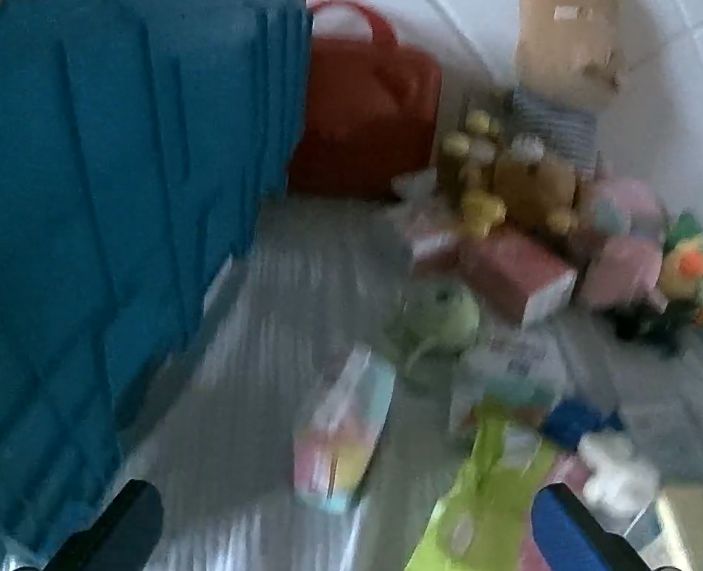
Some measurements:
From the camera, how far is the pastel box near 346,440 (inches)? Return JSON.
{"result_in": 9}
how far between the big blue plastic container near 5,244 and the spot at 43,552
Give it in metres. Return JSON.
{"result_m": 0.14}
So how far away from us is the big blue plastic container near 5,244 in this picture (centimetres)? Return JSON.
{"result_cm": 12}
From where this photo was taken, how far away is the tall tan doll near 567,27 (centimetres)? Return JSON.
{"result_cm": 47}
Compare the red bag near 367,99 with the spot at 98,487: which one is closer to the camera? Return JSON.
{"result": "spot at 98,487"}
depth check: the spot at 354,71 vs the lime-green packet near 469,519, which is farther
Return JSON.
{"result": "spot at 354,71"}
